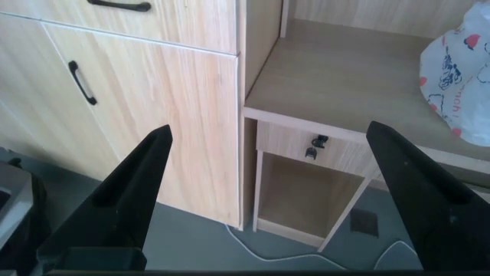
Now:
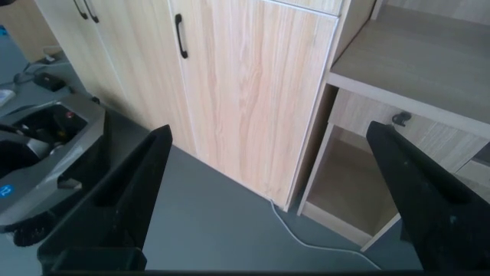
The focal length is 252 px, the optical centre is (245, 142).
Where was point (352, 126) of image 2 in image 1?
[279, 151]
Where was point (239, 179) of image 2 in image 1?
[187, 209]
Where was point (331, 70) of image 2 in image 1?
[245, 104]
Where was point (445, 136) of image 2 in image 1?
[360, 151]
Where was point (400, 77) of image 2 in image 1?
[312, 100]
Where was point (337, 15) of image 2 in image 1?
[235, 54]
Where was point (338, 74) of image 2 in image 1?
[252, 108]
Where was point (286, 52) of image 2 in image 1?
[196, 91]
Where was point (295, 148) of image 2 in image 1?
[232, 176]
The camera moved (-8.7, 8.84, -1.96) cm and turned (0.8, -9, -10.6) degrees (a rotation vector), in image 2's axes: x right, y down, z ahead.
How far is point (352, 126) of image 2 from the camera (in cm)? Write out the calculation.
In image 1: (279, 151)
Lens distortion: small
With the camera's turn undone = (279, 151) rotated by (-0.8, 9, 10.6) degrees = (318, 165)
Parallax in y = 165 − 126 = 39 px
Pixels from centre = 165 − 142 = 23 px
Depth = (focal length × move down − pixels from centre × move ahead) / parallax = (252 × 8.84 − 23 × (-1.96)) / 39 = (2227.68 − (-45.08)) / 39 = 2272.76 / 39 = 58.3 cm
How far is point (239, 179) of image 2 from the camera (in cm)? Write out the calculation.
In image 1: (187, 209)
Lens distortion: small
With the camera's turn undone = (187, 209) rotated by (-0.8, 9, 10.6) degrees = (216, 203)
Parallax in y = 203 − 179 = 24 px
Pixels from centre = 203 − 142 = 61 px
Depth = (focal length × move down − pixels from centre × move ahead) / parallax = (252 × 8.84 − 61 × (-1.96)) / 24 = (2227.68 − (-119.56)) / 24 = 2347.24 / 24 = 97.8 cm
